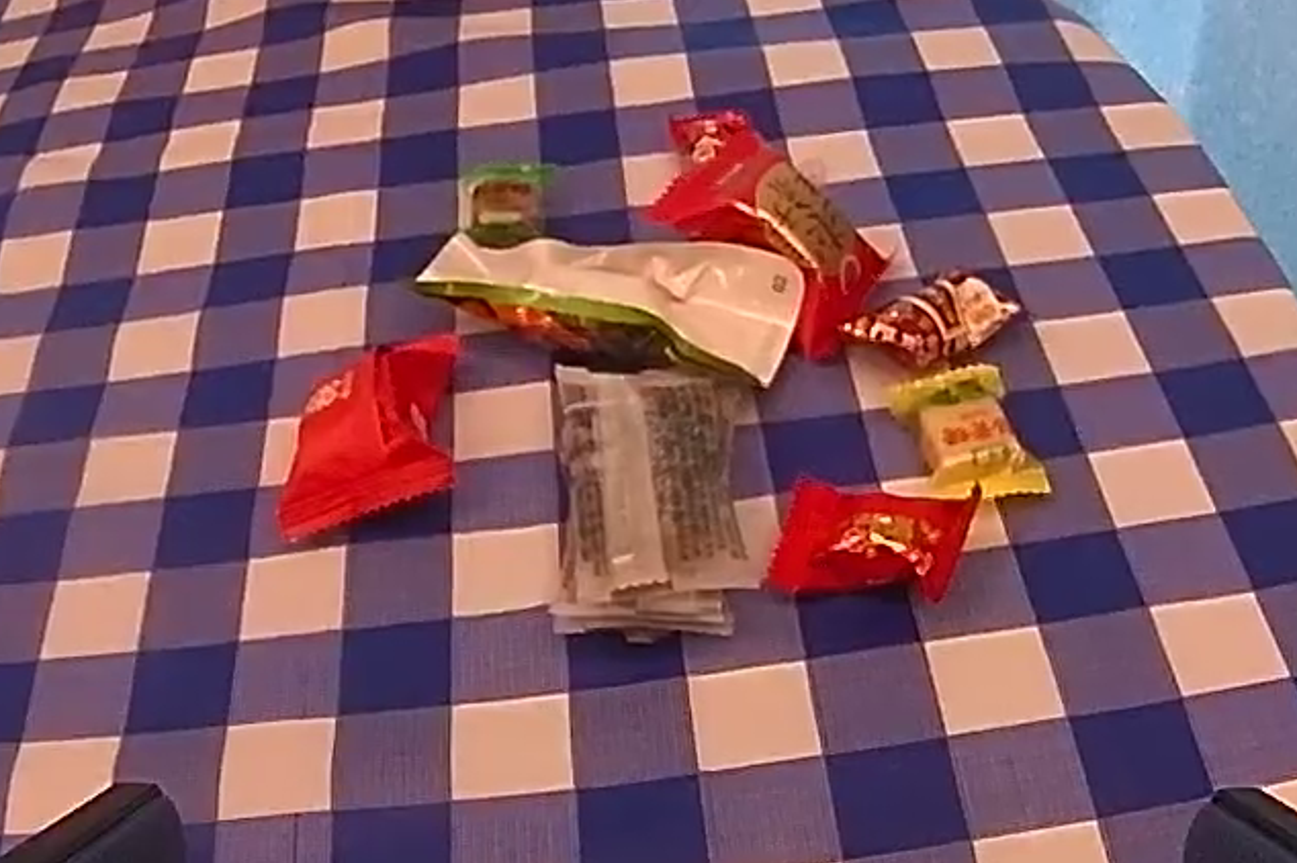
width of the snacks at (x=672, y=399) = 42 millimetres
